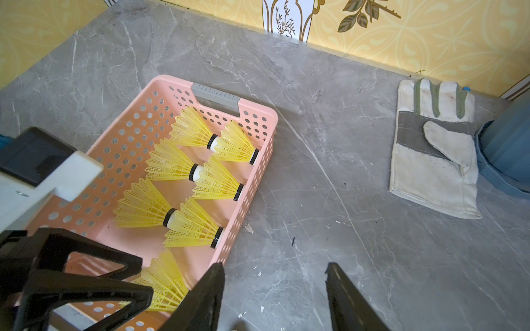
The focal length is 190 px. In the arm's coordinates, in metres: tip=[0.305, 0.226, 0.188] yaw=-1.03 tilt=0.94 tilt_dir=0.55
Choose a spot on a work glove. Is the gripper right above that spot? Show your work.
Work glove: pixel (432, 149)
Going straight down, the gripper lands at: (274, 271)
Offset right in the image ≈ 0.275 m
Offset up in the image ≈ 0.177 m
Image right, in the arm's axes = (cos(yaw), sin(yaw)) = (cos(-1.03), sin(-1.03)) = (0.515, -0.857)
Image up, in the arm's axes = (-sin(yaw), cos(yaw)) = (0.857, 0.515)
Move = offset right · image right + offset up · image up = 0.275 · (0.515, -0.857) + 0.177 · (0.857, 0.515) = (0.293, -0.145) m
New position = tip + move = (0.305, 0.226) + (0.293, -0.145) = (0.598, 0.081) m
Length of the move = √(0.293² + (-0.145)²) = 0.327 m
Lined up (within 0.02 m)? 0.327 ≥ 0.02, so no
